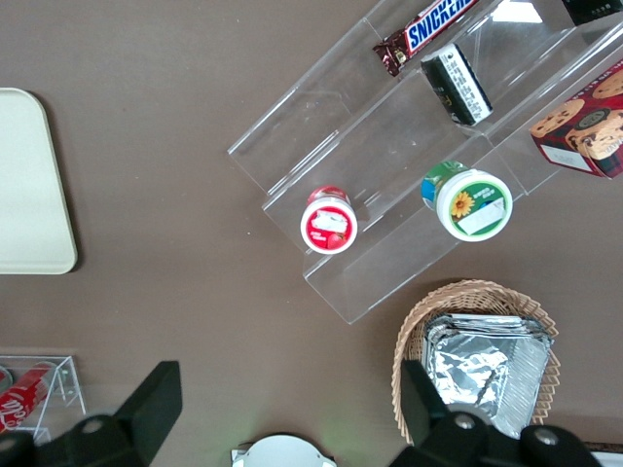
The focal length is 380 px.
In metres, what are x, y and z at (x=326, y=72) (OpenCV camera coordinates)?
(0.013, -0.206, 0.476)

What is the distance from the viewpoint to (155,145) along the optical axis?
512 millimetres

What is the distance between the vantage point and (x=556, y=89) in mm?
339

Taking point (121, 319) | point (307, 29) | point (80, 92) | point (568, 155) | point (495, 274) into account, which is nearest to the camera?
point (568, 155)

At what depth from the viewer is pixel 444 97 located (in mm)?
369

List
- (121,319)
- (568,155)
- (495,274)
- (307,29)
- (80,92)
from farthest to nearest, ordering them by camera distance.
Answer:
(121,319) > (495,274) > (80,92) > (307,29) > (568,155)

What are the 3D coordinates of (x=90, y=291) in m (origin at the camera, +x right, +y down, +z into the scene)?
(-0.357, 0.091, 0.587)

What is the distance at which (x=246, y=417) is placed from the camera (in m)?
0.656

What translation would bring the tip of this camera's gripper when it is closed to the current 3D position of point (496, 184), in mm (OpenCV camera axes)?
(147, -91, 128)

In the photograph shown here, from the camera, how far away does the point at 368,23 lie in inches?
17.97

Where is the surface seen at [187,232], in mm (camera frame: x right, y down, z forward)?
(-189, -3, 551)

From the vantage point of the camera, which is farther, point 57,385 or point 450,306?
point 57,385

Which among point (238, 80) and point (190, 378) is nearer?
point (238, 80)

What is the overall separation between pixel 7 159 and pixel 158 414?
0.583 meters

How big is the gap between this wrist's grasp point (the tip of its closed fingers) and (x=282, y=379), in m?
0.512

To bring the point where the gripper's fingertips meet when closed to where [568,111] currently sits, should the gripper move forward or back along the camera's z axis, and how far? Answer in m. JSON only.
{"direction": "forward", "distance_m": 0.163}

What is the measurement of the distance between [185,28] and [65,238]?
353 millimetres

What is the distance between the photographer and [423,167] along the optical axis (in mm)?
508

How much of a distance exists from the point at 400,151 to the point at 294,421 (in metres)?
0.491

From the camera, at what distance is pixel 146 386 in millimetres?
116

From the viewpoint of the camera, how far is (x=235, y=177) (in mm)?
523

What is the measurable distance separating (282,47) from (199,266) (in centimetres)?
33.0

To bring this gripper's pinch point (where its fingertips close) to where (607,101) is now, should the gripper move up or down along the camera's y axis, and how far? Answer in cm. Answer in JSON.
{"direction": "up", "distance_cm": 15.5}

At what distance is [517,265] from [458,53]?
344 millimetres

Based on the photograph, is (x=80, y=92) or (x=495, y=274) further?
(x=495, y=274)

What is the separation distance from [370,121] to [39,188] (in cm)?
47.9

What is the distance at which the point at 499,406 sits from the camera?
0.523 meters
